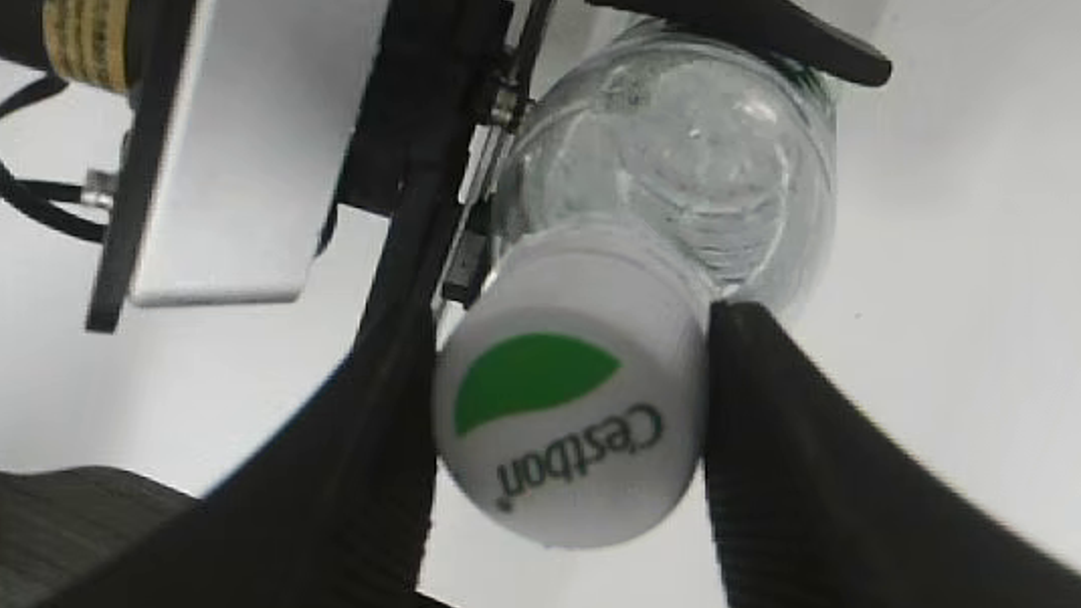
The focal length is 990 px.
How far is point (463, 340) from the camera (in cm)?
11.5
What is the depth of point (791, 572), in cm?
8.4
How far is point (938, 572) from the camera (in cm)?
6.8
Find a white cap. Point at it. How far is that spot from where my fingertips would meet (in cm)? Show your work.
Where the fingertips would meet: pixel (576, 377), depth ≈ 12.1 cm
White cap: pixel (570, 411), depth ≈ 11.2 cm
Forward = object depth - fingertip depth = 11.2 - 12.1 = -0.9 cm
Right of the fingertips ≈ -0.1 cm
Down from the fingertips ≈ 0.2 cm
Straight-line distance = √(forward² + right² + down²) = √((-0.9)² + (-0.1)² + 0.2²) = 0.9 cm
